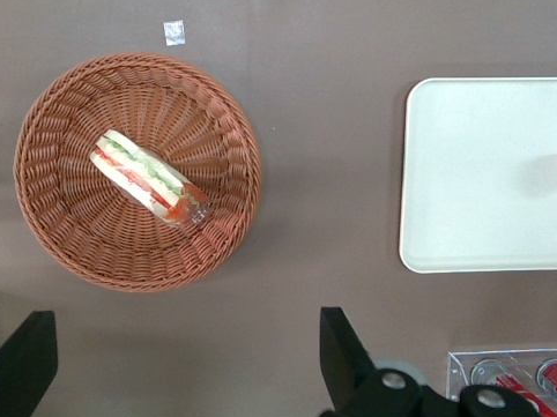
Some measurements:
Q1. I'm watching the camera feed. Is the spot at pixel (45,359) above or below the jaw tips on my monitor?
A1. below

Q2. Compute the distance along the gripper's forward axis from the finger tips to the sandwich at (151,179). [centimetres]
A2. 32.9 cm

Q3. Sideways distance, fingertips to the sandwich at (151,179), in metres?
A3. left: 0.059 m

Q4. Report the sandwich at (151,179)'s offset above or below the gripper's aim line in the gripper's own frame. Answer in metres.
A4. down: 0.034 m

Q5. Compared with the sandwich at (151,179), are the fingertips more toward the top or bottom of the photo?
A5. bottom

